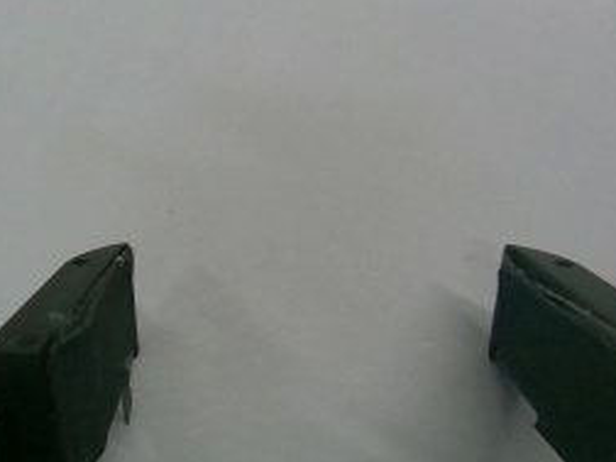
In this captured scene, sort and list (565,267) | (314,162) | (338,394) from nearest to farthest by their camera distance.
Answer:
(565,267) < (338,394) < (314,162)

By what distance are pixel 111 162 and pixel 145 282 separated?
3.7 cm

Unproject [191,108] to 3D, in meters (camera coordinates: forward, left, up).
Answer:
(0.150, 0.033, 0.035)

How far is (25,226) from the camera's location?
0.125 meters

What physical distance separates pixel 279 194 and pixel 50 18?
96 millimetres

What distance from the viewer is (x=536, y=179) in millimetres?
150

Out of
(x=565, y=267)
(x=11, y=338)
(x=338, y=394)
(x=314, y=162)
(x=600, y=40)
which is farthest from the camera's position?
(x=600, y=40)

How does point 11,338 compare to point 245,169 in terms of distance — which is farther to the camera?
point 245,169

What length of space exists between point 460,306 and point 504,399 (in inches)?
0.88

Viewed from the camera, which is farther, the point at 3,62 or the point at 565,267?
the point at 3,62

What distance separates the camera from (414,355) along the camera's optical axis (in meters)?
0.120

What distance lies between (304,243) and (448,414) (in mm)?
50

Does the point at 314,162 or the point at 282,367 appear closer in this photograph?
the point at 282,367

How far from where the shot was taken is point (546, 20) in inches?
7.25

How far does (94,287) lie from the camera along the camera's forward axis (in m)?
0.079

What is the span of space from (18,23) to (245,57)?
2.83 inches

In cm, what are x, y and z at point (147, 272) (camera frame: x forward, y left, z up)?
(12.2, 3.8, -1.0)

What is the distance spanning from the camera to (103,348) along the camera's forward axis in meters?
0.078

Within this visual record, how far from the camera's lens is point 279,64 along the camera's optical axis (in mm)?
162

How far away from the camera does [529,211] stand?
14.4 centimetres

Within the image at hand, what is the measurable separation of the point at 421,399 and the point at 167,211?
0.244 ft

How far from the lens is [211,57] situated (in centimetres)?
16.1

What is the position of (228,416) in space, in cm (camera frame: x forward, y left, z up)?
(10.8, 1.7, -3.9)
